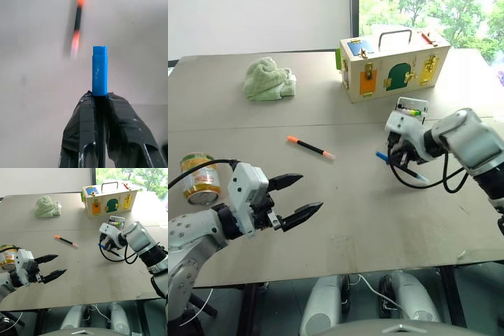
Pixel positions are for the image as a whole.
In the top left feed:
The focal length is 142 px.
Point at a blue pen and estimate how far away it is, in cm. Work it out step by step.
Pixel: (99, 69)
Edge pixels: (99, 46), (99, 96)
Size in pixels = 96 - 46 = 50 px
Physical size ≈ 3.2 cm
Distance = focal length * physical size / size in pixels = 142 * 3.2 / 50 = 9.1 cm
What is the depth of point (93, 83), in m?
0.093
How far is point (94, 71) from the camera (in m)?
0.092
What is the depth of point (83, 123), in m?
0.063
